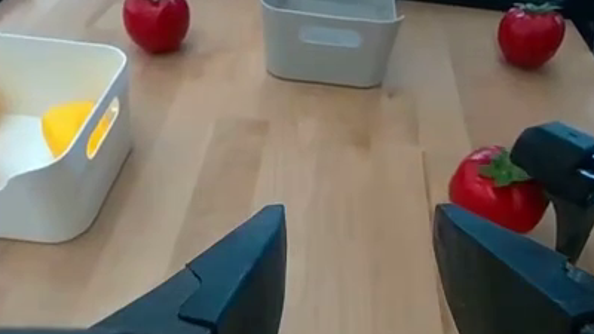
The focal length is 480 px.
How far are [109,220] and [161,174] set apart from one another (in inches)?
2.18

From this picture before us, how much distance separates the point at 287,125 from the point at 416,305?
0.656 ft

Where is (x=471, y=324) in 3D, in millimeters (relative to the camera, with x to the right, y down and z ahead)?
(31, 28, 85)

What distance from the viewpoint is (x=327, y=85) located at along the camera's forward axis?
49.3 centimetres

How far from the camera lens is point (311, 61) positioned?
1.547 ft

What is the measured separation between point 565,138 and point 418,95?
0.209 m

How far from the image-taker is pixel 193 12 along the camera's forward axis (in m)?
0.578

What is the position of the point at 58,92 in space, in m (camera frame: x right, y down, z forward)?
(-0.199, -0.062, 0.405)

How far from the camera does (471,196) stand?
32.9 cm

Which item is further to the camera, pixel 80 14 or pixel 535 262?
pixel 80 14

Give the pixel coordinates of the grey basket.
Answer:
(330, 12)

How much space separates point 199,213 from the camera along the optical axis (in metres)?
0.369

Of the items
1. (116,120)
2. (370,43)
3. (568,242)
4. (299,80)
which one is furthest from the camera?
(299,80)

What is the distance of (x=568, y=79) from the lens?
53.3cm

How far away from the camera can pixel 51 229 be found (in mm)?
331

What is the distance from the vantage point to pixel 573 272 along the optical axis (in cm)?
7.1

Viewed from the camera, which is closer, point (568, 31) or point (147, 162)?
point (147, 162)

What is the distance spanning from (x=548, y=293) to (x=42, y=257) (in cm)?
34.4
